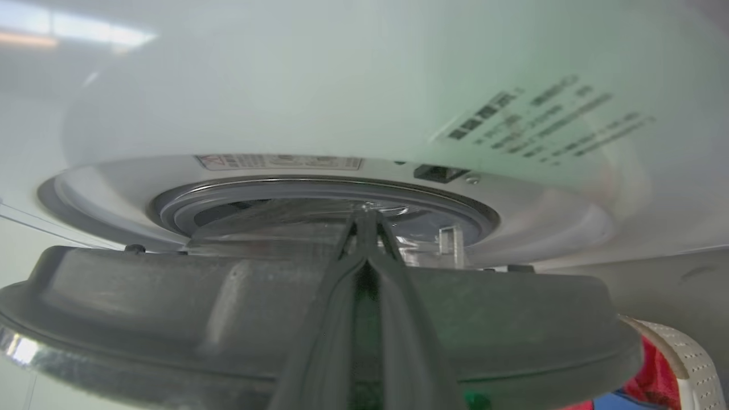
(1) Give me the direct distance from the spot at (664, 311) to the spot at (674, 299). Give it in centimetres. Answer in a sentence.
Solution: The distance from the spot at (664, 311) to the spot at (674, 299) is 2.1 cm.
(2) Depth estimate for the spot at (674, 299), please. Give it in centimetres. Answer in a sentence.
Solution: The camera is separated from the spot at (674, 299) by 37.9 cm.
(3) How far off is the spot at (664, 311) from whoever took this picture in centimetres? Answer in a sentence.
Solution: The spot at (664, 311) is at a depth of 38.2 cm.
